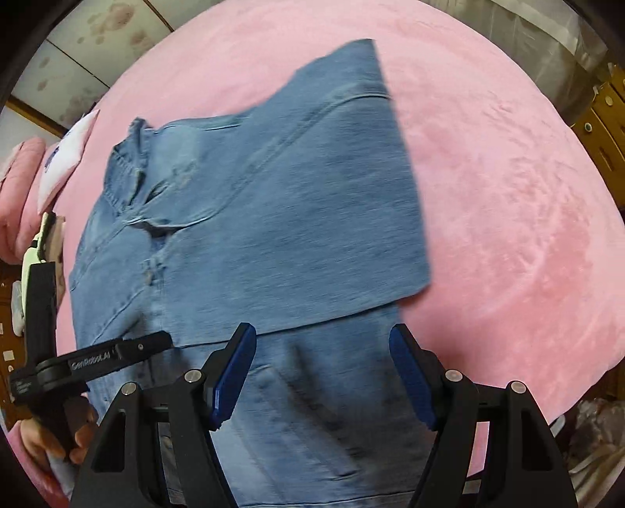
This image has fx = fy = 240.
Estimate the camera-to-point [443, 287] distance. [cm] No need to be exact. 16 centimeters
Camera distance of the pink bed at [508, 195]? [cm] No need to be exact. 16 centimeters
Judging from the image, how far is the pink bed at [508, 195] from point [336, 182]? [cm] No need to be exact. 16 centimeters
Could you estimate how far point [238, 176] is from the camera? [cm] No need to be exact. 19 centimeters
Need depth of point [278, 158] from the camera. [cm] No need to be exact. 18 centimeters
